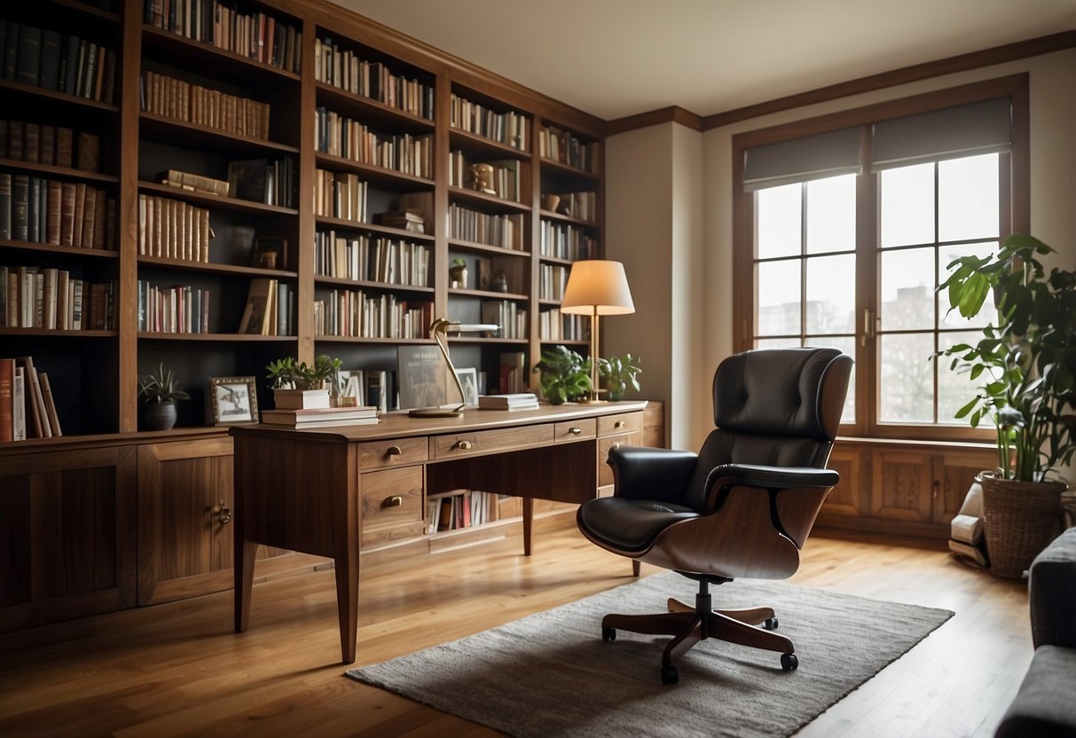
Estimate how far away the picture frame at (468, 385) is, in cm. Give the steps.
Opposite edges: (464, 367), (476, 406)
Actual size ~ 21.7 cm
Size in pixels = sqrt((476 - 464)**2 + (406 - 367)**2) = 41 px
Focal length ~ 810 px
Depth = focal length * actual size / size in pixels = 810 * 21.7 / 41 = 428.7 cm
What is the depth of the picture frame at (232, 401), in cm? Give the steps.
Opposite edges: (206, 401), (257, 401)
Actual size ~ 21.2 cm
Size in pixels = 257 - 206 = 51 px
Depth = focal length * actual size / size in pixels = 810 * 21.2 / 51 = 336.7 cm
